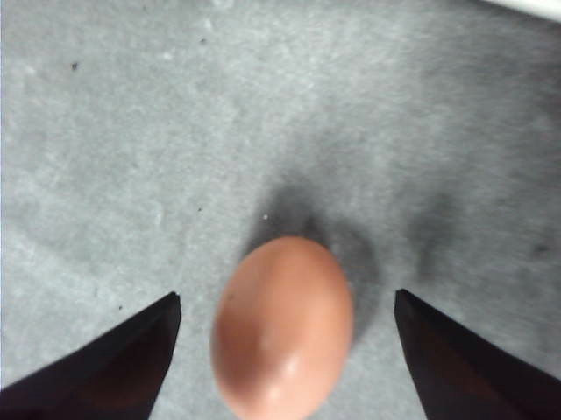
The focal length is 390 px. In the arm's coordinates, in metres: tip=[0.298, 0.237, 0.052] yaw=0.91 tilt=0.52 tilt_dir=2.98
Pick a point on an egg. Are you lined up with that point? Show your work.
Egg: pixel (282, 328)
Spot straight below the gripper: (290, 303)
Offset right in the image: about 0.001 m
Offset up in the image: about -0.005 m
Image right, in the arm's axes = (cos(yaw), sin(yaw)) = (cos(0.91), sin(0.91)) = (0.614, 0.790)
Image up, in the arm's axes = (-sin(yaw), cos(yaw)) = (-0.790, 0.614)
Move = offset right * image right + offset up * image up = 0.001 * (0.614, 0.790) + (-0.005) * (-0.790, 0.614) = (0.005, -0.002) m
New position = tip + move = (0.298, 0.237) + (0.005, -0.002) = (0.303, 0.235) m
Distance to move = sqrt(0.005^2 + (-0.002)^2) = 0.005 m
Lined up (within 0.02 m)? 0.005 < 0.02, so yes
